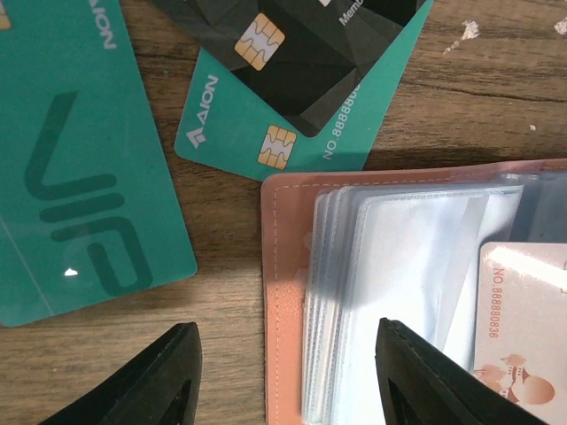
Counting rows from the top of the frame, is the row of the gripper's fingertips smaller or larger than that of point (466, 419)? Smaller.
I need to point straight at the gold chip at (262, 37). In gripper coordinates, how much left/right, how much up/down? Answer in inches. 0.3 inches left and 3.0 inches up.
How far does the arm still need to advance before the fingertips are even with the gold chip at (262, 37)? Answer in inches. 1.0 inches.
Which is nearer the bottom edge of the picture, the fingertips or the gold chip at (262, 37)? The fingertips.
